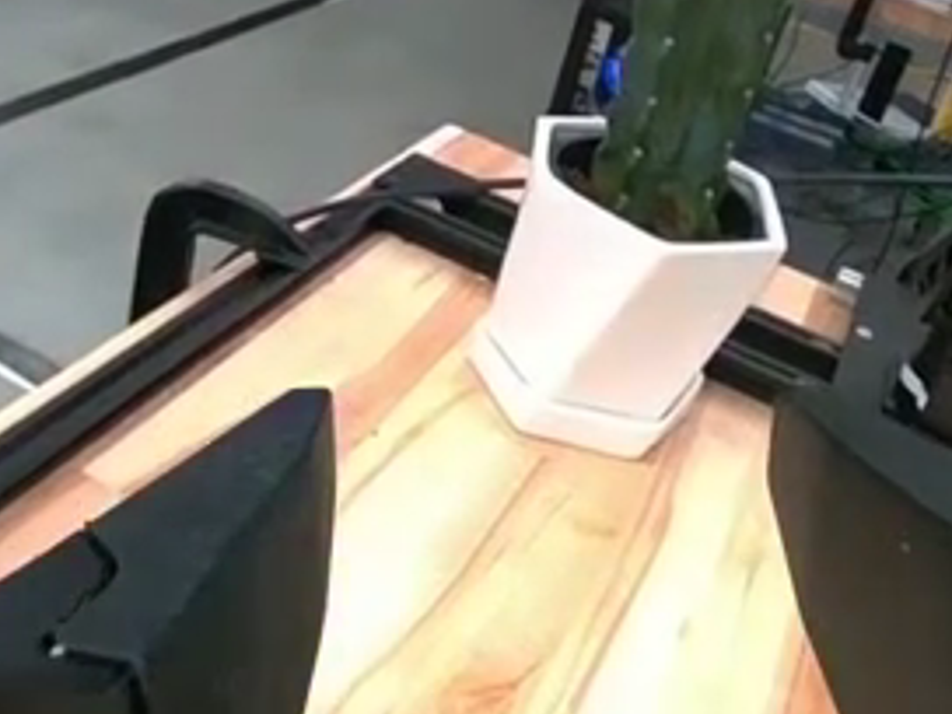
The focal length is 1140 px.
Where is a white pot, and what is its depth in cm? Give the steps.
Location: (621, 302)
Opposite edges: (506, 260), (732, 324)
Span in pixels = sqrt((732 - 506)**2 + (324 - 260)**2) = 235 px
True span ~ 11.9 cm
Depth = focal length * true span / span in pixels = 1140 * 11.9 / 235 = 57.7 cm
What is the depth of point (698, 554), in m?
0.555
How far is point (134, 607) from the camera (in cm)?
6.4
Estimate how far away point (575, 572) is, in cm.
52.4
